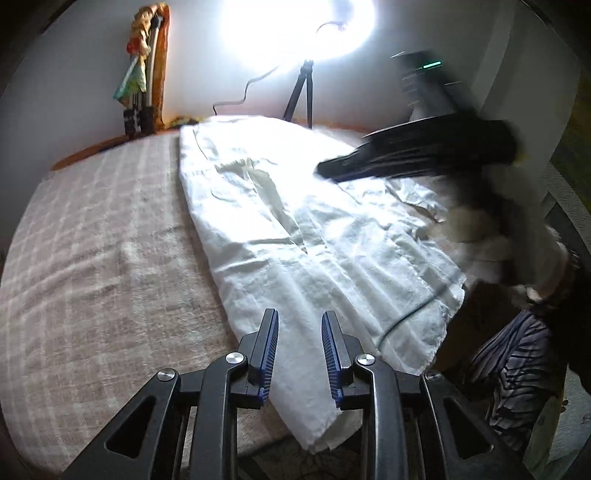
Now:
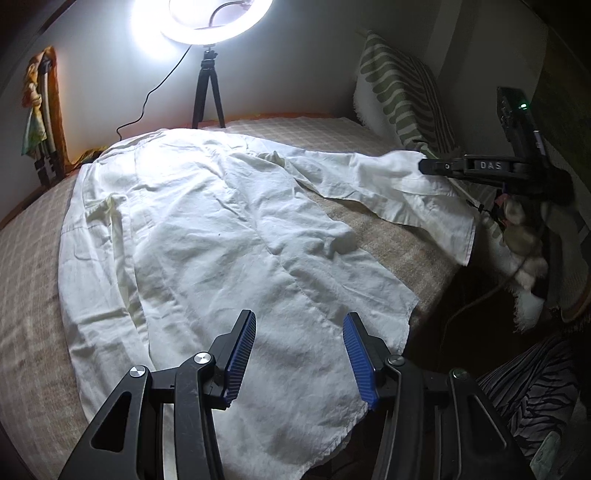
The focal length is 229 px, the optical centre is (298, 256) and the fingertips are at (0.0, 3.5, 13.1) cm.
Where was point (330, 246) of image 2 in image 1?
[415, 232]
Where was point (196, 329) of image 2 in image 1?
[345, 266]
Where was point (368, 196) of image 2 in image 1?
[432, 206]
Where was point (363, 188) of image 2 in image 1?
[429, 200]
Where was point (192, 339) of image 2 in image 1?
[343, 273]
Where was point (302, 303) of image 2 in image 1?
[405, 262]
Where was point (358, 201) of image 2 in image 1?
[425, 208]
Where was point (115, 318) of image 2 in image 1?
[283, 244]
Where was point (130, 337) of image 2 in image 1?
[303, 258]
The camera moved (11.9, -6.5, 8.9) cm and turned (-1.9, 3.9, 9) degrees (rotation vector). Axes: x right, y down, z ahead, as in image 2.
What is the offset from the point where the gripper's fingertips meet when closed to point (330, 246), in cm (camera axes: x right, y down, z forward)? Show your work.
In image 1: (415, 232)
Lens distortion: too large to triangulate
Depth by eye ≈ 24.7 cm
Right of the camera = (x - centre x) · depth / focal length = (330 - 298) · 24.7 / 229 = 3.5 cm
Down from the camera = (y - centre y) · depth / focal length = (246 - 256) · 24.7 / 229 = -1.1 cm
From the fingertips = (right, down, depth) - fingertips = (3.5, -1.1, 24.7) - (0.0, 3.5, 13.1) = (3.5, -4.6, 11.6) cm
Between the fingers? no
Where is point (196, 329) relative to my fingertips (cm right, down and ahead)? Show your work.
In image 1: (345, 266)
Lens distortion: too large to triangulate
Depth by eye ≈ 16.7 cm
Right of the camera ≈ -8.3 cm
Down from the camera ≈ 6.0 cm
From the fingertips = (right, down, depth) - fingertips = (-8.3, 6.0, 16.7) - (0.0, 3.5, 13.1) = (-8.3, 2.5, 3.6) cm
Between the fingers? no
